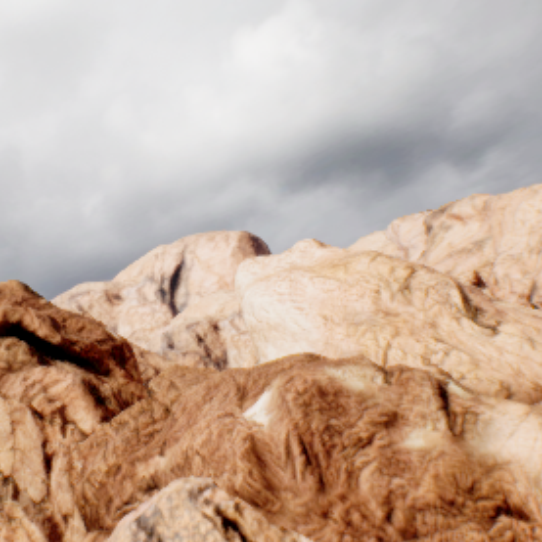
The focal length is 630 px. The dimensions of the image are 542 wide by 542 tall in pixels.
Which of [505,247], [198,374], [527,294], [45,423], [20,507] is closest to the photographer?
[20,507]

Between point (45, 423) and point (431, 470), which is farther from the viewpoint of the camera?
point (45, 423)

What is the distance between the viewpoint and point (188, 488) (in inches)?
1042

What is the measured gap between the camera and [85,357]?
4383 centimetres

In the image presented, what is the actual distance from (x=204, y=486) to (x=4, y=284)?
32691 mm

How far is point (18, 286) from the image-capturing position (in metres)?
50.8

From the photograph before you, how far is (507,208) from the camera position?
279ft

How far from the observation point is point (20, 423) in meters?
33.1

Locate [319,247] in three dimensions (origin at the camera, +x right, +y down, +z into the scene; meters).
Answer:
(2.96, -1.69, 45.71)

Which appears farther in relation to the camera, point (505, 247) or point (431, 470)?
point (505, 247)

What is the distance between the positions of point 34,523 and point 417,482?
17.4 m

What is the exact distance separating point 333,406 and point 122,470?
1086 centimetres

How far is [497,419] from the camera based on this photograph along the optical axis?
29.6 m

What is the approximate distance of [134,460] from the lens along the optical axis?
30209 millimetres

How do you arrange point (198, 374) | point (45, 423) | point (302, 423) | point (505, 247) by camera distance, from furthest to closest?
point (505, 247) > point (198, 374) > point (45, 423) > point (302, 423)

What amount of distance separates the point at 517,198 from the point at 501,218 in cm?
306

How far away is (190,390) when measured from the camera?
3404cm

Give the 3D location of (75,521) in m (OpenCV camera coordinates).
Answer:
(-10.03, 12.65, 31.21)

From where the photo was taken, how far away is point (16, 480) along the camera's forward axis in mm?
30785

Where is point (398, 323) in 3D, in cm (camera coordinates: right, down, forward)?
(653, 285, 3730)

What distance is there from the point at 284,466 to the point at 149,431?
879 centimetres

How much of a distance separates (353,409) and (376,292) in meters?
10.7

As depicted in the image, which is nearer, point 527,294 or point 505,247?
point 527,294
